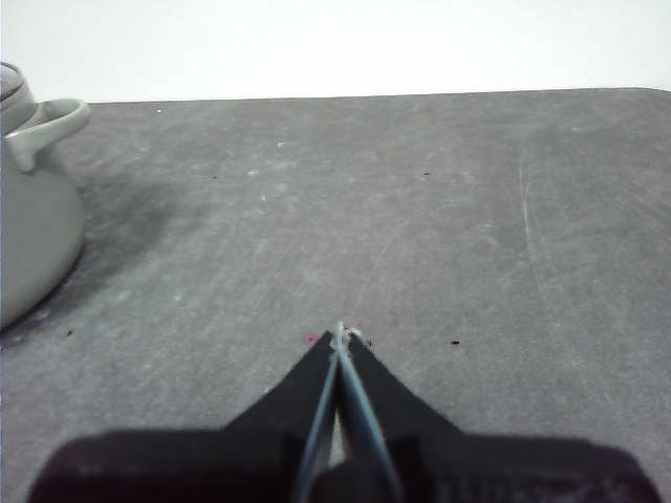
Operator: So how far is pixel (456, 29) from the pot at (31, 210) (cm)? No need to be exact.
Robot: 58
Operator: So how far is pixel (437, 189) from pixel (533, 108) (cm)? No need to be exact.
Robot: 28
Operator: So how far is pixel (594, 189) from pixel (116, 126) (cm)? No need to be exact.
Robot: 59
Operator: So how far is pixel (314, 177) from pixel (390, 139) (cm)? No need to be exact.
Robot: 13
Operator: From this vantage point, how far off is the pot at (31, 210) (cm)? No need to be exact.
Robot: 30
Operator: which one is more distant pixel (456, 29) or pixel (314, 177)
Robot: pixel (456, 29)
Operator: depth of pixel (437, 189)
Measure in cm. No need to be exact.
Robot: 45
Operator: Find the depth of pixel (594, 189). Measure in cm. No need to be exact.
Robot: 44
